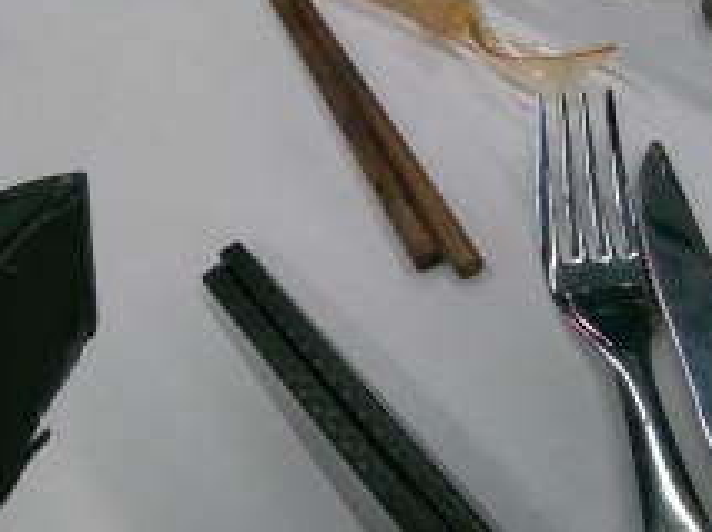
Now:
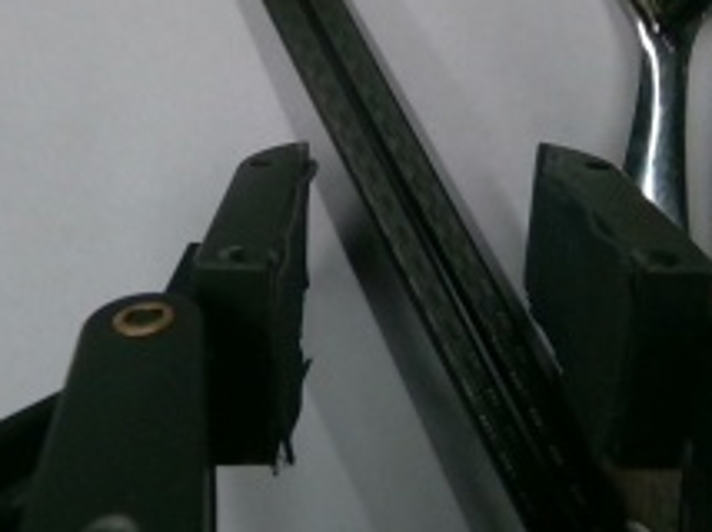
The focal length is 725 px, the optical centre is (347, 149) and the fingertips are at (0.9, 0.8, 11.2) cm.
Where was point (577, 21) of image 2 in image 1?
[556, 361]
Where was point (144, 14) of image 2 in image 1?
[206, 442]
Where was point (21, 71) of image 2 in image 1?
[110, 518]
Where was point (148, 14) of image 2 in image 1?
[209, 441]
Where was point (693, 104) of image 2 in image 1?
[671, 410]
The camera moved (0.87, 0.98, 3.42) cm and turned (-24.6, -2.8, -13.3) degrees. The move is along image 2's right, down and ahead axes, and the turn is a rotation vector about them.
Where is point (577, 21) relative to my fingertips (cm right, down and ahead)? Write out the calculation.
In image 1: (556, 361)
Lens distortion: small
Corrected for the turn = (556, 361) rotated by (24.6, 2.8, 13.3) degrees = (568, 92)
Shift in y = 92 - 21 = 71 px
Pixels from centre = 92 - 149 = -57 px
Depth = (focal length × move down - pixels from centre × move ahead) / shift = (725 × 0.98 - (-57) × 3.42) / 71 = (710.5 - (-194.94)) / 71 = 905.44 / 71 = 12.8 cm
Right of the camera = (x - centre x) × depth / focal length = (577 - 347) × 12.8 / 725 = 4.1 cm
Down from the camera = (y - centre y) × depth / focal length = (21 - 149) × 12.8 / 725 = -2.3 cm
From the fingertips = (right, down, depth) - fingertips = (4.1, -2.3, 12.8) - (0.9, 0.8, 11.2) = (3.2, -3.1, 1.6) cm
If I closed now, would that point be between the fingertips? no
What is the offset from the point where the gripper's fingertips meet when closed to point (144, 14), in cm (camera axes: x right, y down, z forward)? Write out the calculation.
In image 1: (206, 442)
Lens distortion: small
Corrected for the turn = (206, 442) rotated by (24.6, 2.8, 13.3) degrees = (226, 85)
Shift in x = 226 - 144 = 82 px
Pixels from centre = 226 - 347 = -121 px
Depth = (focal length × move right - pixels from centre × move ahead) / shift = (725 × 0.87 - (-121) × 3.42) / 82 = (630.75 - (-413.82)) / 82 = 1044.57 / 82 = 12.7 cm
Right of the camera = (x - centre x) × depth / focal length = (144 - 347) × 12.7 / 725 = -3.6 cm
Down from the camera = (y - centre y) × depth / focal length = (14 - 149) × 12.7 / 725 = -2.4 cm
From the fingertips = (right, down, depth) - fingertips = (-3.6, -2.4, 12.7) - (0.9, 0.8, 11.2) = (-4.5, -3.2, 1.5) cm
If I closed now, would that point be between the fingertips? no
